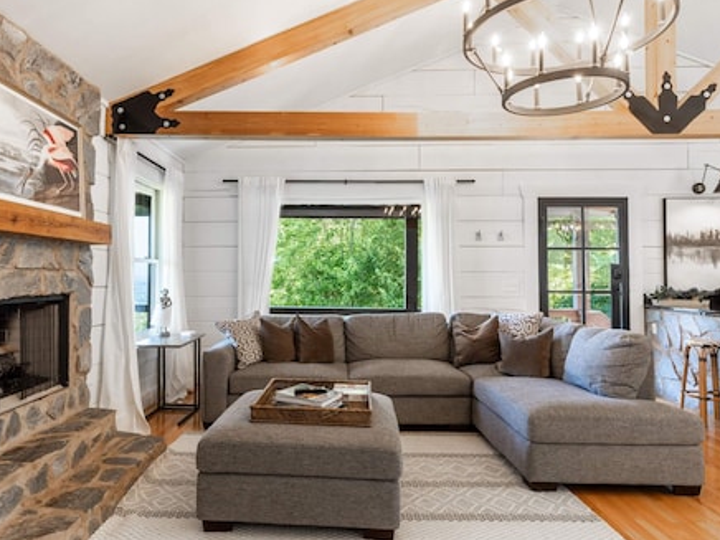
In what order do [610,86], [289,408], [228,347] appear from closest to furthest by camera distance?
[289,408] < [610,86] < [228,347]

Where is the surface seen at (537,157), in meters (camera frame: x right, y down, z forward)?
(1.83, -1.17, 5.64)

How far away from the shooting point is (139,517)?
248cm

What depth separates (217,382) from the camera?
12.9 feet

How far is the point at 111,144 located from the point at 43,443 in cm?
216

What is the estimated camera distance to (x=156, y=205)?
4.95 m

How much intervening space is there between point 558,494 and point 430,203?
3.18m

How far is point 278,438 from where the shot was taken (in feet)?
7.85

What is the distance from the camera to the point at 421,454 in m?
3.46

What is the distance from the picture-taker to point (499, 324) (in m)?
4.47

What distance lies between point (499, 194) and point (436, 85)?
1323 mm

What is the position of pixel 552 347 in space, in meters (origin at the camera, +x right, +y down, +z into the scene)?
(1.42, 0.58, 4.06)

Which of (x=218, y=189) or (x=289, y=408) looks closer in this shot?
(x=289, y=408)

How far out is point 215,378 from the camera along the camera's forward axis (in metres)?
3.92

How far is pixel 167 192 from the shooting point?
4.87 m

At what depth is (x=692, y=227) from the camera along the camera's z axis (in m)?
5.74

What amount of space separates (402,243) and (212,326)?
2.20 meters

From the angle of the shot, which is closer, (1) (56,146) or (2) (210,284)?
(1) (56,146)

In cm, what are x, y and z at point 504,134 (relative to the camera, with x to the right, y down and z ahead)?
(107, -102, 405)

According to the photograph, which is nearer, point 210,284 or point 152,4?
point 152,4

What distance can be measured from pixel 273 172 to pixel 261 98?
97 cm

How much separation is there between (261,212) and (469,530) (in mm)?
3715

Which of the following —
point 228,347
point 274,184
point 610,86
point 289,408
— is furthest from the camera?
point 274,184
